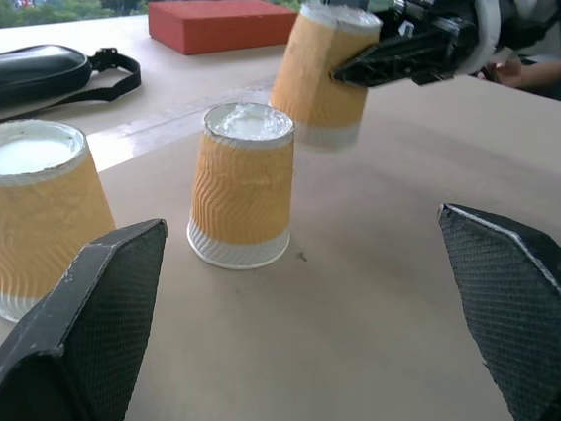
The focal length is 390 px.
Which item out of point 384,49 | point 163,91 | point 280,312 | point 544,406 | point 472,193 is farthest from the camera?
point 163,91

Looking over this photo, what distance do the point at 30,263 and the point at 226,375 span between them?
0.104 m

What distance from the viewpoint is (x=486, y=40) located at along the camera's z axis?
0.844ft

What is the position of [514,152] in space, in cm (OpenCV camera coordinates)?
(26.0, -6.5, 43.8)

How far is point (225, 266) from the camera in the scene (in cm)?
24.0

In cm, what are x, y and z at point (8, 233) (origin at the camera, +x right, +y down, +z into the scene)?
(-11.8, 1.0, 16.4)

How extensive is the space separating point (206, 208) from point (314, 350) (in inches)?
4.01

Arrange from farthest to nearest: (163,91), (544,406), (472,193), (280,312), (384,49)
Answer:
(163,91) → (472,193) → (384,49) → (280,312) → (544,406)

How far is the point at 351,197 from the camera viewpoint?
32.1 centimetres

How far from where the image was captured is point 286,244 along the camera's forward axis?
263 mm

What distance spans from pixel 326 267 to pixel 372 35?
0.153 m

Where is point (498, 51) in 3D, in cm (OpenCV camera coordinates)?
(15.6, -11.5, 28.2)

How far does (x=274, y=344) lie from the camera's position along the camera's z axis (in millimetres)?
201

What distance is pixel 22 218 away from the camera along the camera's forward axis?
163 millimetres

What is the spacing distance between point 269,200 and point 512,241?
0.553 feet

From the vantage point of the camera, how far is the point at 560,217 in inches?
13.43

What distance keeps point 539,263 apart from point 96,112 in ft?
1.363

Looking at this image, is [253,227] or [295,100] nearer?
[253,227]

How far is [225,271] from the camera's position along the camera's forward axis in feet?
0.778

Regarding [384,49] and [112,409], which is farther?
[384,49]

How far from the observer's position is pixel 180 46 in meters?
0.563

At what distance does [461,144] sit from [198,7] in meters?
0.441
